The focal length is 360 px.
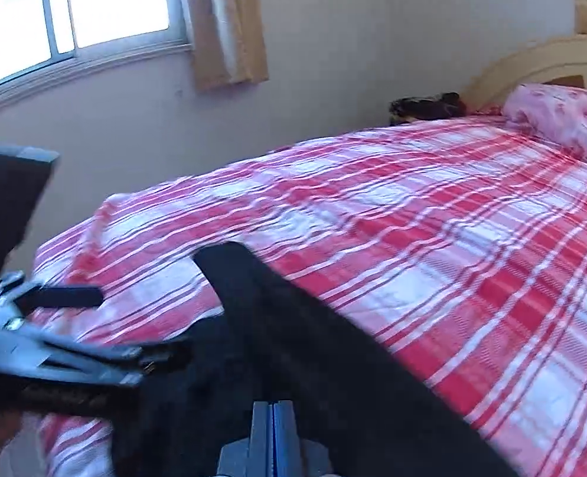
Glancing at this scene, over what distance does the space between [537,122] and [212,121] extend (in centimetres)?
124.8

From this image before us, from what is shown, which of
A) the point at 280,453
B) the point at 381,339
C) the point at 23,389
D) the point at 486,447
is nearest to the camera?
the point at 280,453

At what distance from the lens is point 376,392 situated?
0.23 m

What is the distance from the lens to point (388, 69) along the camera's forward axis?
1935 millimetres

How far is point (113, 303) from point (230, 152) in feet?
4.36

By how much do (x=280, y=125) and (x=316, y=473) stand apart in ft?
5.56

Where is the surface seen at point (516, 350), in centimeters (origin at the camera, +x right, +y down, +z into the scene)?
(18.7, 8.2, 25.1)

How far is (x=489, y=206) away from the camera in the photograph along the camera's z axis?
48.2 cm

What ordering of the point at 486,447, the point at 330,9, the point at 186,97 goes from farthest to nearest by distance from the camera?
the point at 330,9, the point at 186,97, the point at 486,447

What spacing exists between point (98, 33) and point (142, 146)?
0.56 meters

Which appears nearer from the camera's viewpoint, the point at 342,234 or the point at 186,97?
the point at 342,234

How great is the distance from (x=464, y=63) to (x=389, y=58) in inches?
18.88

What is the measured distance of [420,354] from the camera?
25.6cm

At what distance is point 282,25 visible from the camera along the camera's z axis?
1489mm

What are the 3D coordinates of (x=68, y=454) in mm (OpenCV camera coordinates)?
(-156, 141, 181)

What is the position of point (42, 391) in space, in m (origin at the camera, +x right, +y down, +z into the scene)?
(-0.112, 0.063, 0.123)

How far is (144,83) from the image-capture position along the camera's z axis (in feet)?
4.20

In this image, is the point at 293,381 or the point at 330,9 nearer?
the point at 293,381

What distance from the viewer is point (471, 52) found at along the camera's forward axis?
1.53 metres

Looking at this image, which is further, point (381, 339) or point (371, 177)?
point (371, 177)

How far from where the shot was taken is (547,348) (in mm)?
247

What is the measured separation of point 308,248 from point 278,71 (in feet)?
4.64

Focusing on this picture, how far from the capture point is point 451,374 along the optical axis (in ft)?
0.78
